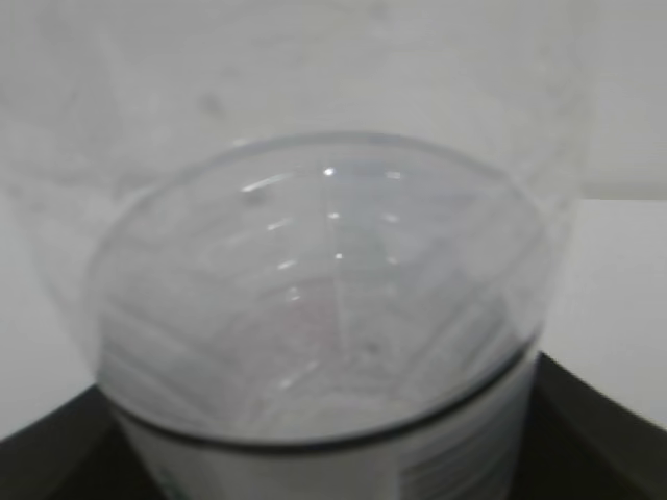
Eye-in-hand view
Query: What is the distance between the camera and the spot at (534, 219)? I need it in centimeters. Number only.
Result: 28.1
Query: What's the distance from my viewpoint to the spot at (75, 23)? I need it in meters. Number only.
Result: 0.290
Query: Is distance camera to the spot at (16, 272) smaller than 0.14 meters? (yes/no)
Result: No
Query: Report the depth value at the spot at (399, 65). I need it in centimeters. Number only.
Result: 28.1
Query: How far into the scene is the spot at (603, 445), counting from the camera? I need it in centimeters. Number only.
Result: 7.0
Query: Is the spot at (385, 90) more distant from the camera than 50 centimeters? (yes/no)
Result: No
